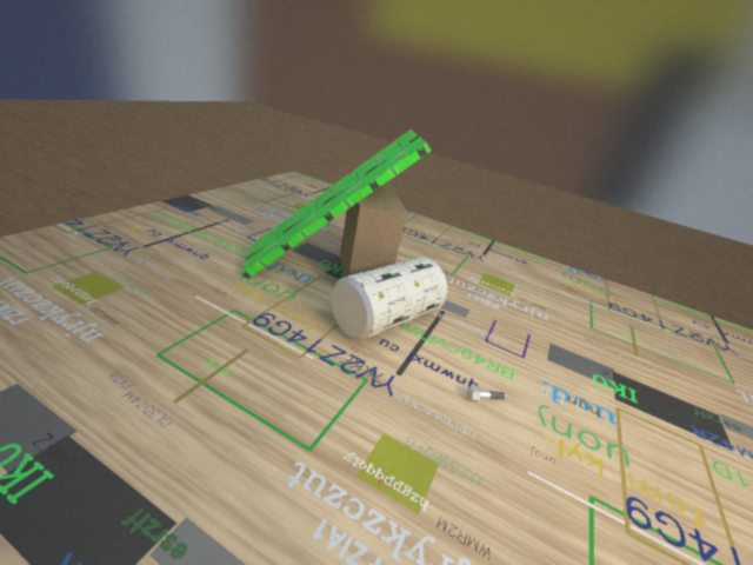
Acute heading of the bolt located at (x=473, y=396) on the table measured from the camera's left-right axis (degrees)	4 degrees
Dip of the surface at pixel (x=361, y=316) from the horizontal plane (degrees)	89 degrees
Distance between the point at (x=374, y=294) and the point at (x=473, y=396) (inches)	5 inches
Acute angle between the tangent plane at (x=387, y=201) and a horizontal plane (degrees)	0 degrees
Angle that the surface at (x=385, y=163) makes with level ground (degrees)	44 degrees
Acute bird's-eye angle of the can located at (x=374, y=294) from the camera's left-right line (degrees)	41 degrees
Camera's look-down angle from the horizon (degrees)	30 degrees
